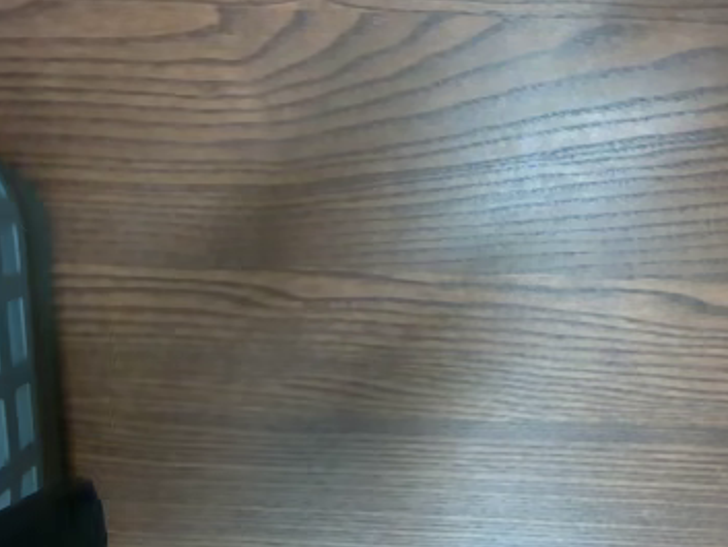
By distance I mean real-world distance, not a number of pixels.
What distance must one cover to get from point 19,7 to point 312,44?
0.135 meters

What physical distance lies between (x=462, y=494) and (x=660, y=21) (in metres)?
0.245

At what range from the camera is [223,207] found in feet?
1.069

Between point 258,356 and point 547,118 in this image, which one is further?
point 258,356

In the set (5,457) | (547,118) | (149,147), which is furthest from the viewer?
(149,147)

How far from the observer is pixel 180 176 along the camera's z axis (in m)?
0.326

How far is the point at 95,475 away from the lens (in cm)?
34.8

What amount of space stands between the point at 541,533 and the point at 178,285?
217mm

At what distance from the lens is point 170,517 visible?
347 millimetres

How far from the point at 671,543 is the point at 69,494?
0.320m

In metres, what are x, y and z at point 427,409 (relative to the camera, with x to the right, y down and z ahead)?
(0.032, 0.067, 0.327)

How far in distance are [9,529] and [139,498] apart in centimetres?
28.7

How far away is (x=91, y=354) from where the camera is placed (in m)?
0.341

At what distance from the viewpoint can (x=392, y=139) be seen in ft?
1.030

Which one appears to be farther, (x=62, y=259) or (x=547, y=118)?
(x=62, y=259)

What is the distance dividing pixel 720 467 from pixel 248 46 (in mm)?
306

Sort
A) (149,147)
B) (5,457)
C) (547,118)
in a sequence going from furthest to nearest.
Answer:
(149,147), (547,118), (5,457)

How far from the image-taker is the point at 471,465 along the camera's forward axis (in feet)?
1.077

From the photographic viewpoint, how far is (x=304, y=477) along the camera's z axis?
338 millimetres

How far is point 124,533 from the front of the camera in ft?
1.150

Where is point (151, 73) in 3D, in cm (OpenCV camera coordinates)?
(-9.7, -9.2, 32.2)

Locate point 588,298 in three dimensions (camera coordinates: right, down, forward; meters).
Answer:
(0.108, 0.012, 0.313)

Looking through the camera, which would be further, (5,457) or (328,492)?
(328,492)
